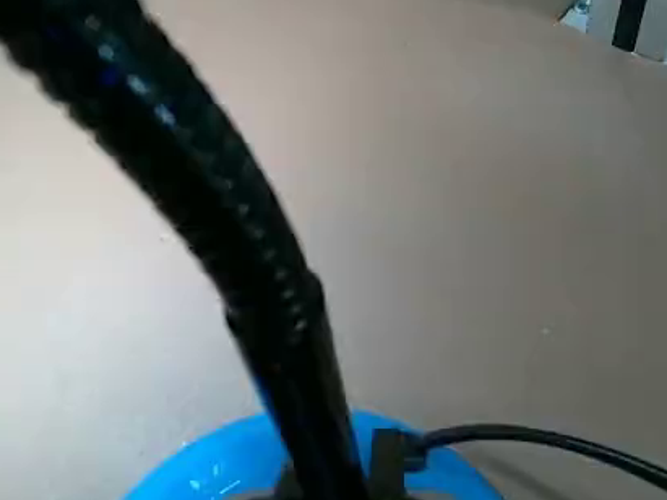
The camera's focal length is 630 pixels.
1. How do pixel (479, 200) and the black gooseneck at (189, 168) compare, which is closer to the camera?
A. the black gooseneck at (189, 168) B. pixel (479, 200)
A. the black gooseneck at (189, 168)
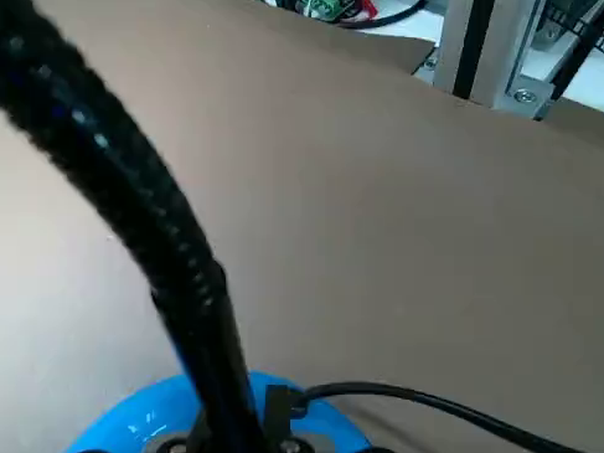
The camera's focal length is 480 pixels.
2. How do the black gooseneck at (145, 205) and pixel (262, 191) compare, which is closer to the camera?
A. pixel (262, 191) B. the black gooseneck at (145, 205)
B. the black gooseneck at (145, 205)
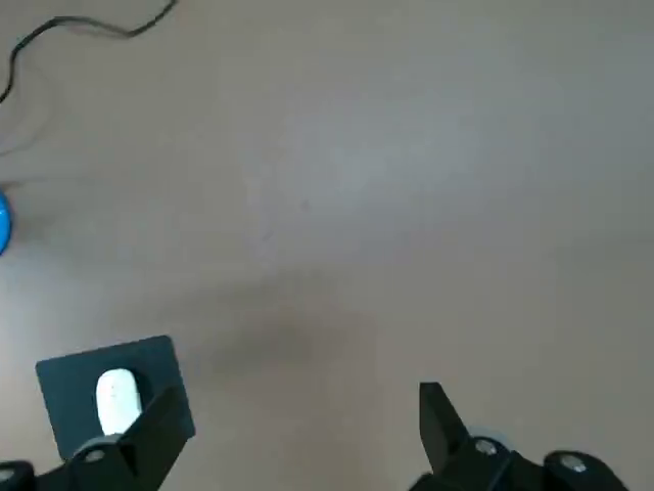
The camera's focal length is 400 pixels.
3. How do pixel (448, 418) and pixel (594, 269) compare, which is closer to the camera?
A. pixel (594, 269) B. pixel (448, 418)
B. pixel (448, 418)
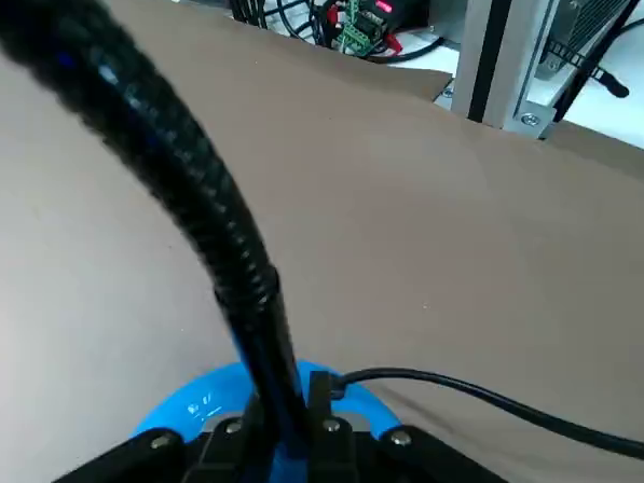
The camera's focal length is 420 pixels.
4. How do pixel (480, 441) and the black gooseneck at (189, 198) compare, which is closer to the camera?
A. the black gooseneck at (189, 198) B. pixel (480, 441)
A. the black gooseneck at (189, 198)
